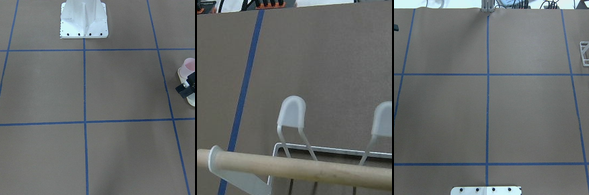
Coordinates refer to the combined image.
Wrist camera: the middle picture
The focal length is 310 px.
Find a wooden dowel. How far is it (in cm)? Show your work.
Position in the image: (341, 173)
Opposite edges: (340, 184), (342, 163)
Span in the image = sqrt((342 - 340)^2 + (184 - 163)^2) = 21 px
True span ≈ 1.3 cm
Depth = focal length * true span / span in the image = 310 * 1.3 / 21 = 19.2 cm
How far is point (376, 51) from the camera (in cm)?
40.7
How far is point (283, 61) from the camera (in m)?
0.444
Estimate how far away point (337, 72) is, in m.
0.412
